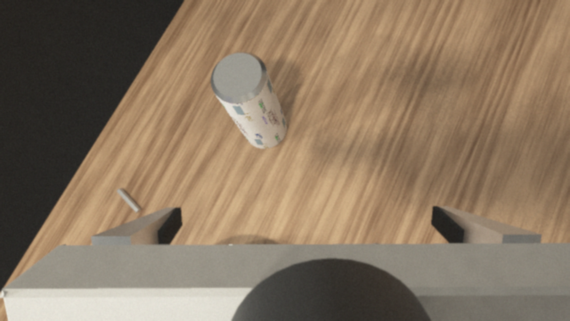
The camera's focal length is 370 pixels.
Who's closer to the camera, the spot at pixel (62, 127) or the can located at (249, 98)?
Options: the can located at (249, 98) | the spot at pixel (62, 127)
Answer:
the can located at (249, 98)
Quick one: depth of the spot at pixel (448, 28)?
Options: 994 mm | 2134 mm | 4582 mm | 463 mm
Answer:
463 mm
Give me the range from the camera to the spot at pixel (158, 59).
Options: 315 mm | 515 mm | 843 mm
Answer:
515 mm
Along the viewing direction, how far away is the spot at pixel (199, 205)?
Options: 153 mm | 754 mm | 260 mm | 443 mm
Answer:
443 mm
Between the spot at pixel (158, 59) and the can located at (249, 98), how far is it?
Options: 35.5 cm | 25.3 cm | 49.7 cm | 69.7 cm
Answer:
25.3 cm
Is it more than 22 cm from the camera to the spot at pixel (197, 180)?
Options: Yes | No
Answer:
Yes
